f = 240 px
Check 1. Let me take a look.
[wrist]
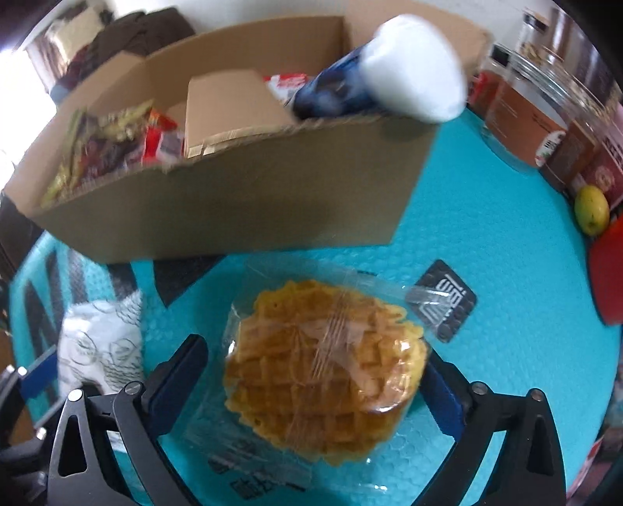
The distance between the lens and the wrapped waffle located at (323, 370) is 8cm.
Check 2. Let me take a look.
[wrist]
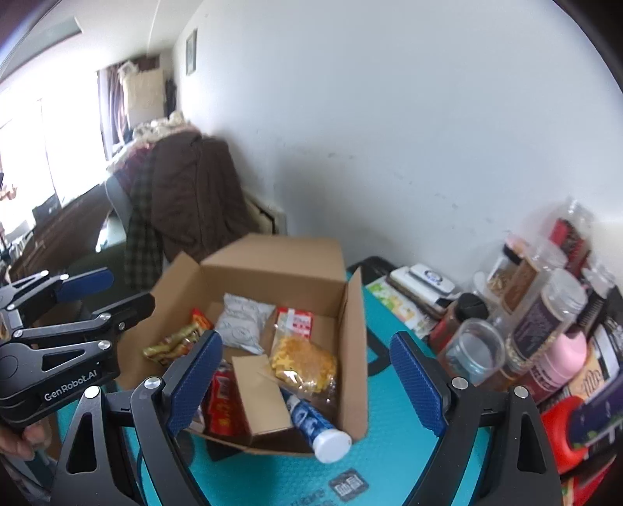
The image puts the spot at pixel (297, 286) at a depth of 35cm.
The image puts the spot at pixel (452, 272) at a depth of 41cm.
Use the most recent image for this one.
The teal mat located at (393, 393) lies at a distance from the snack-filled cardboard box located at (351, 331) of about 13cm.
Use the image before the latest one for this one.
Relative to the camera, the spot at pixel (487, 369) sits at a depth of 10cm.
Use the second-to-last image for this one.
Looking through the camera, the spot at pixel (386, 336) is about 8cm away.
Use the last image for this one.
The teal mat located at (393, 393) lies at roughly 29cm from the camera.
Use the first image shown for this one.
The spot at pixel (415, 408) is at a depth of 10cm.
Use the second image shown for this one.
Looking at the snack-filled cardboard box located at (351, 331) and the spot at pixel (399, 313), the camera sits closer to the snack-filled cardboard box located at (351, 331).
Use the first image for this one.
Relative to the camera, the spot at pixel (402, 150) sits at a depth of 6cm.
